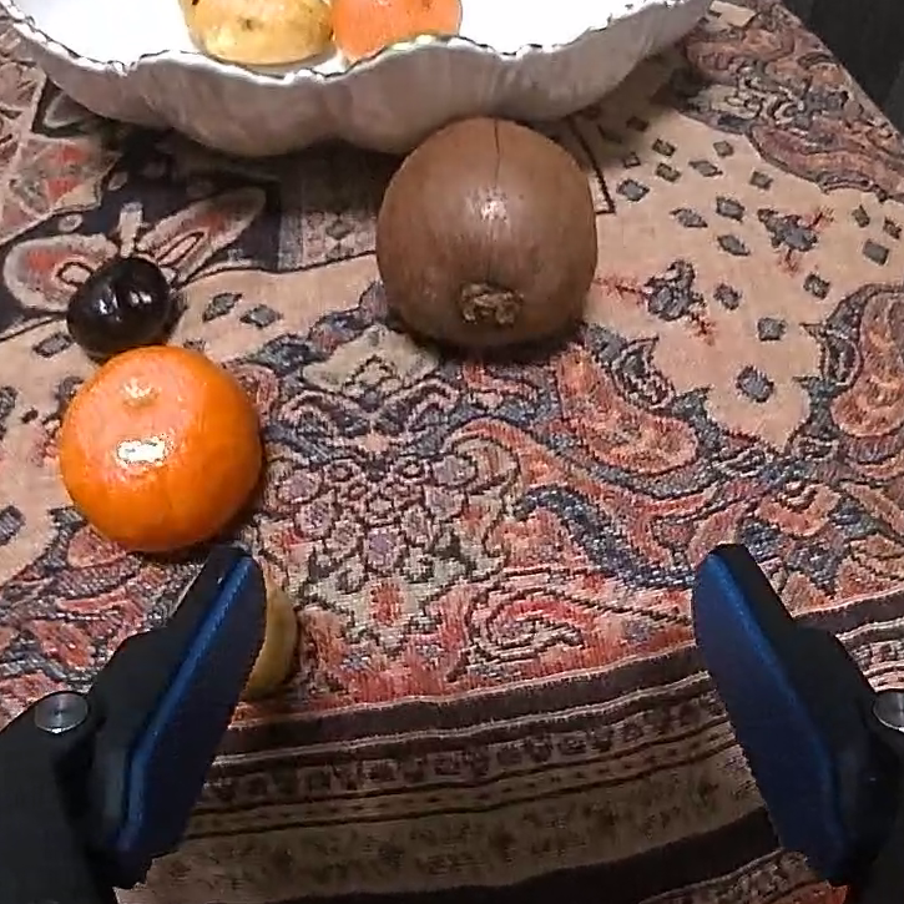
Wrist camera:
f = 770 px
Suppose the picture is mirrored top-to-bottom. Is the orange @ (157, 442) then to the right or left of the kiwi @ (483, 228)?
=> left
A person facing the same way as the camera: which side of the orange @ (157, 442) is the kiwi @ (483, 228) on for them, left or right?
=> right
